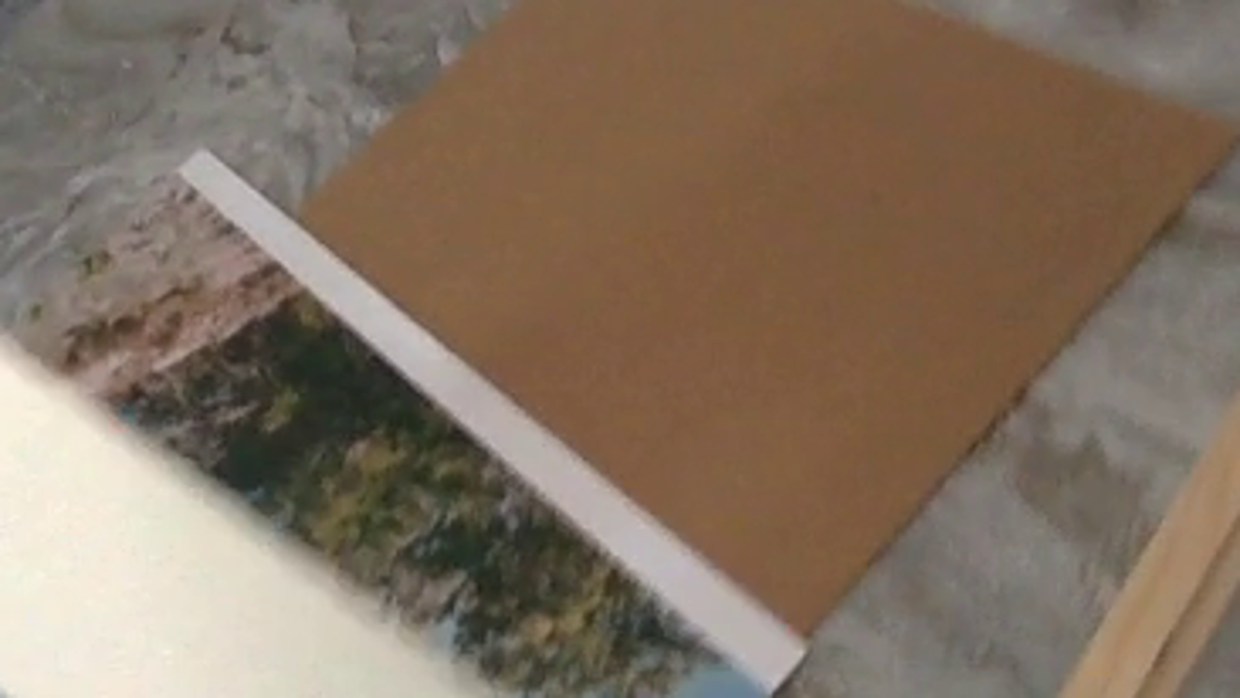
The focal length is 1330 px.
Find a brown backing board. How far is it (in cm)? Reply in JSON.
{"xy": [760, 221], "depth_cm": 45.8}
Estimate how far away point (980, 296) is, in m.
0.41
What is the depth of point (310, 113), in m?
0.60
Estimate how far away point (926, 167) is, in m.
0.44
